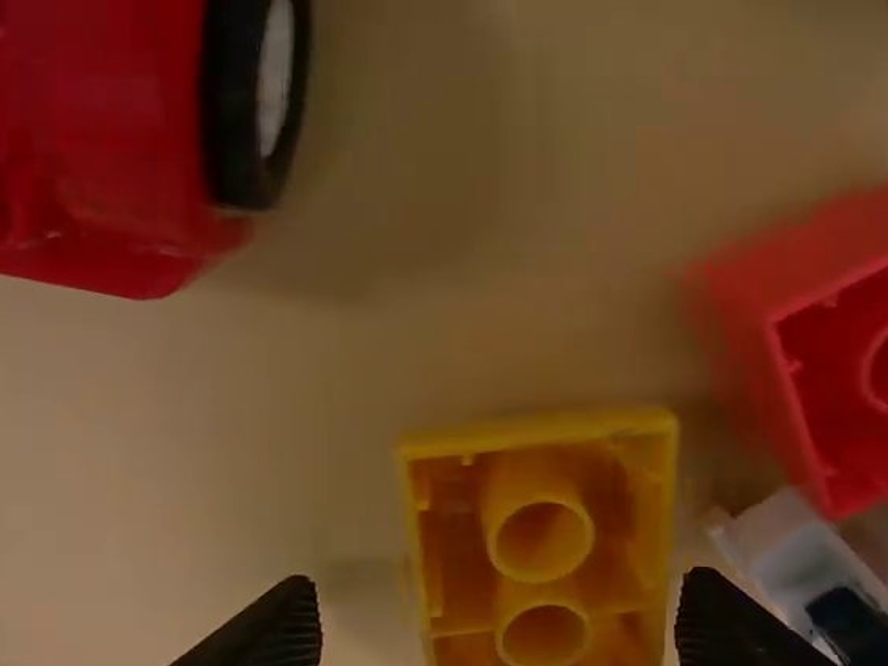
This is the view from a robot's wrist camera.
From the jaws, how far left or right is the upturned yellow-orange brick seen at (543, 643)?
-> right 6 mm
